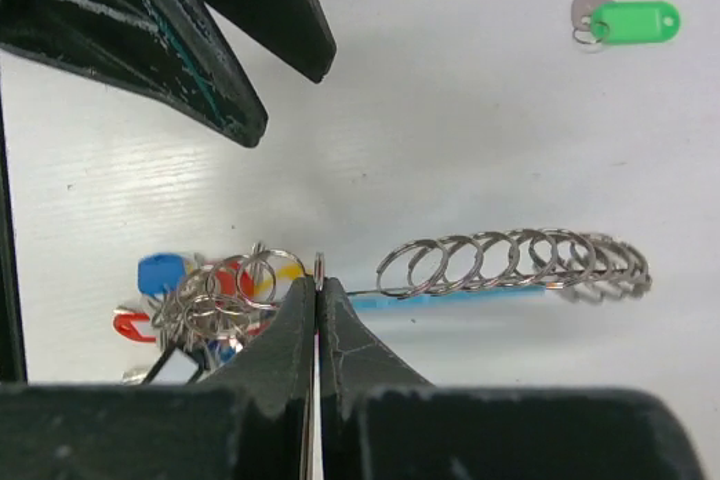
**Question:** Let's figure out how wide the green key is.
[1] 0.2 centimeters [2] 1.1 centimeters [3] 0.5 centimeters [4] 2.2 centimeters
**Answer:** [4]

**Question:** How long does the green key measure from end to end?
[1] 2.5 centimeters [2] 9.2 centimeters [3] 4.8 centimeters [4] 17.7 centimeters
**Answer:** [3]

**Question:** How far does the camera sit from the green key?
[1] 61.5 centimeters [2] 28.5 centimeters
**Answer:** [2]

